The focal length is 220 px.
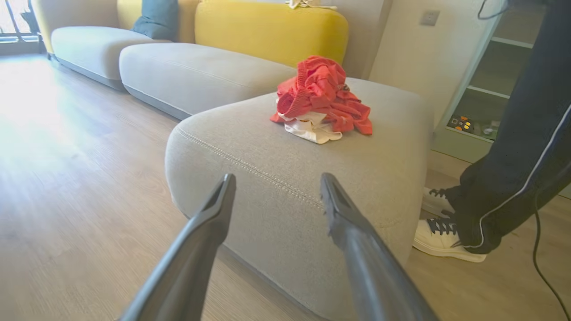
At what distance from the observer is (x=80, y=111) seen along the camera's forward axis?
3.923ft

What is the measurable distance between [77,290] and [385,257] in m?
0.707

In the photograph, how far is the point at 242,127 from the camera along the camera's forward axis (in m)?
0.480

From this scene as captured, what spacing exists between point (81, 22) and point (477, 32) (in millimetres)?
2968

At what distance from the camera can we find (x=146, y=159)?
3.000 ft

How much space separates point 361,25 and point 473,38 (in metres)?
0.616

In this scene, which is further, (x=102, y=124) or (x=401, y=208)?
(x=102, y=124)

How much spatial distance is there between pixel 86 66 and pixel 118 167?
1.212 meters

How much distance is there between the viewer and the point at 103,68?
138.2cm

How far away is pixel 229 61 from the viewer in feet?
3.493

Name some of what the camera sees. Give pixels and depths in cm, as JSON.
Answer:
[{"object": "seat", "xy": [276, 147], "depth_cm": 42.5}, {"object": "clothing", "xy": [321, 98], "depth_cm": 42.3}]

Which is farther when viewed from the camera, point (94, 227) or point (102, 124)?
point (102, 124)

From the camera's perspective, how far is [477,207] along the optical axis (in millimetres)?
588

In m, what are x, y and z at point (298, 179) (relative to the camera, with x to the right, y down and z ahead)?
(0.024, 0.043, 0.367)

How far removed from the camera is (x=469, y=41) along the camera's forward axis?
3.822 ft

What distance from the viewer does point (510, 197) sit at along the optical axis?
50.8cm

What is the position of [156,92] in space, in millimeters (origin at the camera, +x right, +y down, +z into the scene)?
(-699, -340, 1186)

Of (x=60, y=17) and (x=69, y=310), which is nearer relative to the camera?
(x=69, y=310)
